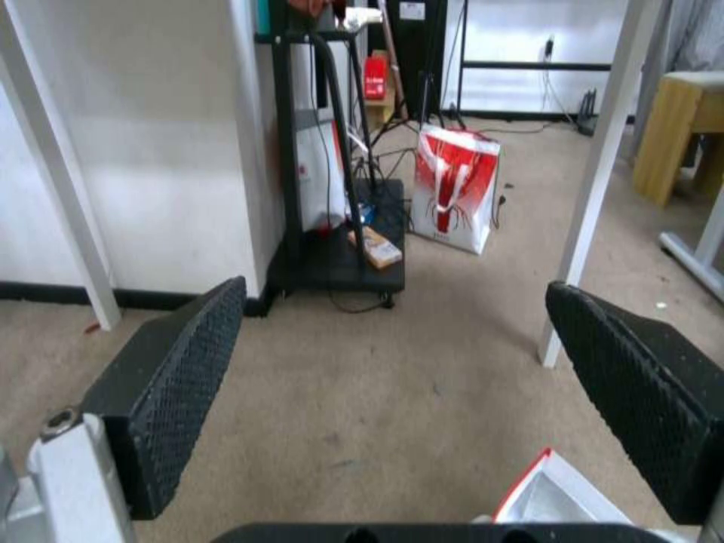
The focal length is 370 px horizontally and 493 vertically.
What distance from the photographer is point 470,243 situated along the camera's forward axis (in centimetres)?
135.4

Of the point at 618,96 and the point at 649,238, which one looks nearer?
the point at 618,96

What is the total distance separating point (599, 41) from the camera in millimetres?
2582

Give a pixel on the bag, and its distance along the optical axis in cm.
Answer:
[559,492], 39.8 cm

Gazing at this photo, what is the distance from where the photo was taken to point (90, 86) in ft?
2.794

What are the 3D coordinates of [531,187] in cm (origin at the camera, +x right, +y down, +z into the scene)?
(84.4, -32.3, 183.8)

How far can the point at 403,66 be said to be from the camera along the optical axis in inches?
104.90

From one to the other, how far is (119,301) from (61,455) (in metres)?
1.240

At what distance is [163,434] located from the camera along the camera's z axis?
73 millimetres

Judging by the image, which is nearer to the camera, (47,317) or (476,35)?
(47,317)

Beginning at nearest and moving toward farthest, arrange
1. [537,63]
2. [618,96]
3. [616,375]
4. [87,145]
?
[616,375] < [618,96] < [87,145] < [537,63]

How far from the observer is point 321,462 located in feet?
2.460

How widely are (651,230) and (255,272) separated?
1.598m

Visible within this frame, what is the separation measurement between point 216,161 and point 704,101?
194.5 cm

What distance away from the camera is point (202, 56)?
812mm

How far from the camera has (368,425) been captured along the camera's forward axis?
0.818 meters

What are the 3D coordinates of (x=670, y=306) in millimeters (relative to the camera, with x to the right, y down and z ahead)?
(961, 79, 1133)

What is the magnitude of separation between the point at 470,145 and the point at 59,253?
51.41 inches

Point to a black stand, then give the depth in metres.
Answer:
(332, 249), 1.203 metres
